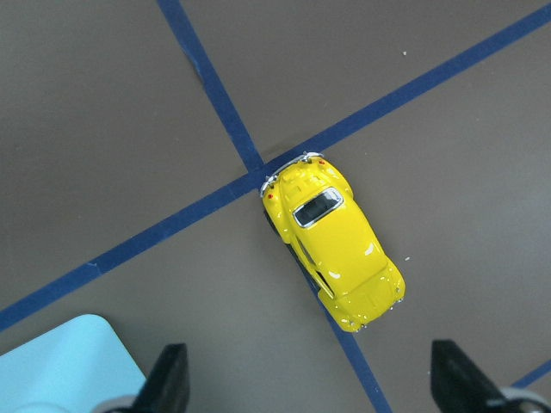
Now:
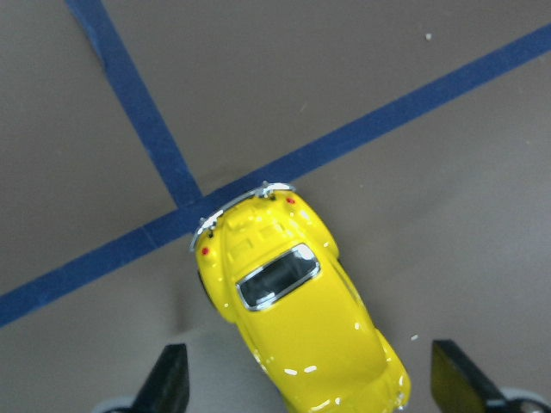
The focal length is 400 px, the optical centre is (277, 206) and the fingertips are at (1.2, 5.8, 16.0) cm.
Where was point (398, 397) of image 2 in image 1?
[397, 292]
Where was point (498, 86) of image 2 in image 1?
[454, 83]
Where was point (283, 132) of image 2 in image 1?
[314, 120]
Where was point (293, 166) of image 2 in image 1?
[321, 142]
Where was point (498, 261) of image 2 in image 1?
[461, 204]
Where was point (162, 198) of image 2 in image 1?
[238, 166]
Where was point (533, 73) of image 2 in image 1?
[478, 72]
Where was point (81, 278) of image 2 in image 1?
[189, 220]
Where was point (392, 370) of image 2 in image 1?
[393, 275]
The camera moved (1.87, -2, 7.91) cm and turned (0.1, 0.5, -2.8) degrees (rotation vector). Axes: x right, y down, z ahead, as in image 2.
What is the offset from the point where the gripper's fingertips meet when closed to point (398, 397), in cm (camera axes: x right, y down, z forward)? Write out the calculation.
Same point in image 1: (397, 292)
Lens distortion: small
Corrected for the turn = (397, 292) rotated by (-0.1, -0.5, 2.8) degrees = (389, 298)
Parallax in y = 298 - 397 = -99 px
Pixels from centre = 298 - 206 = 92 px
Depth = (focal length × move down - pixels from centre × move ahead) / parallax = (400 × (-2) - 92 × 7.91) / (-99) = (-800 - 727.72) / (-99) = -1527.72 / (-99) = 15.4 cm
Right of the camera = (x - centre x) × depth / focal length = (398 - 277) × 15.4 / 400 = 4.7 cm
Down from the camera = (y - centre y) × depth / focal length = (397 - 206) × 15.4 / 400 = 7.4 cm
From the fingertips = (right, down, depth) - fingertips = (4.7, 7.4, 15.4) - (1.2, 5.8, 16.0) = (3.5, 1.6, -0.6) cm
Between the fingers? maybe
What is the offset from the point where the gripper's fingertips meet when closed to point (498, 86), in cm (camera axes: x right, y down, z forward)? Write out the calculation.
Same point in image 1: (454, 83)
Lens distortion: small
Corrected for the turn = (454, 83) rotated by (-0.1, -0.5, 2.8) degrees = (455, 93)
Parallax in x = 455 - 498 = -43 px
Pixels from centre = 455 - 277 = 178 px
Depth = (focal length × move right - pixels from centre × move ahead) / parallax = (400 × 1.87 - 178 × 7.91) / (-43) = (748 - 1407.98) / (-43) = -659.98 / (-43) = 15.3 cm
Right of the camera = (x - centre x) × depth / focal length = (498 - 277) × 15.3 / 400 = 8.5 cm
Down from the camera = (y - centre y) × depth / focal length = (86 - 206) × 15.3 / 400 = -4.6 cm
From the fingertips = (right, down, depth) - fingertips = (8.5, -4.6, 15.3) - (1.2, 5.8, 16.0) = (7.3, -10.4, -0.7) cm
Between the fingers? no
